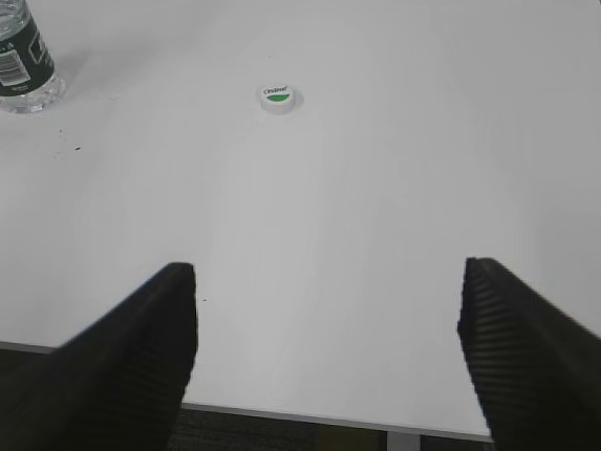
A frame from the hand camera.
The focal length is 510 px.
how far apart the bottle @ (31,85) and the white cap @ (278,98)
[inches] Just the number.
8

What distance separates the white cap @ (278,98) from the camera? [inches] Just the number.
18

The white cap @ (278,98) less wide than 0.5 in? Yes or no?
no

